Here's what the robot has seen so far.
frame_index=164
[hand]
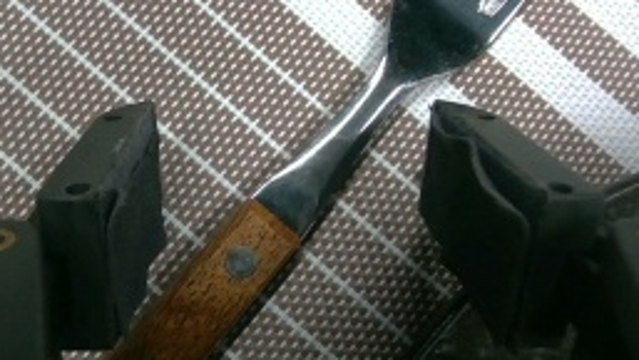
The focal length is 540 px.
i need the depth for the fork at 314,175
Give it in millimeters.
115 millimeters

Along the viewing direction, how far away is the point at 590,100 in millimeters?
129 millimeters

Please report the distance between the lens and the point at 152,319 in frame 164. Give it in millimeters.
99 millimeters

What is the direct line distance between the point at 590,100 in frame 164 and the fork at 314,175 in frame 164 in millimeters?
66 millimeters

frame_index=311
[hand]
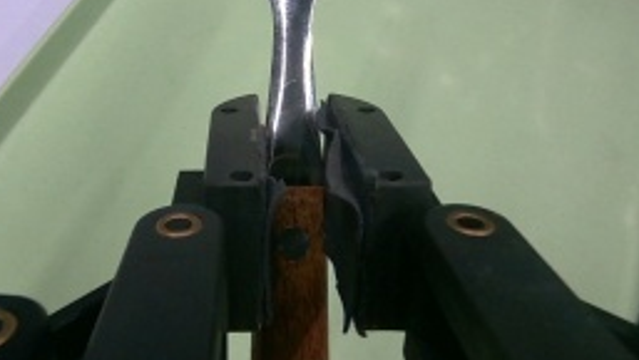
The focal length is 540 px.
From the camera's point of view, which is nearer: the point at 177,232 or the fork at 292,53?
the point at 177,232

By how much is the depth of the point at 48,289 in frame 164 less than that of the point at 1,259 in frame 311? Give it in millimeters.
114 millimeters

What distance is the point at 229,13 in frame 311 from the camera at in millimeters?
240 millimeters

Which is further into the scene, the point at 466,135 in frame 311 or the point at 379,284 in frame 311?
the point at 466,135 in frame 311

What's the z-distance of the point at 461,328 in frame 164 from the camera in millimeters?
98 millimeters

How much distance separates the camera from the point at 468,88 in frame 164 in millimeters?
124 millimeters

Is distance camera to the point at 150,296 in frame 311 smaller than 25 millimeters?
nope

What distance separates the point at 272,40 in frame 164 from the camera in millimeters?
117 millimeters

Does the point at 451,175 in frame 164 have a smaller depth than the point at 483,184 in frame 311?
yep

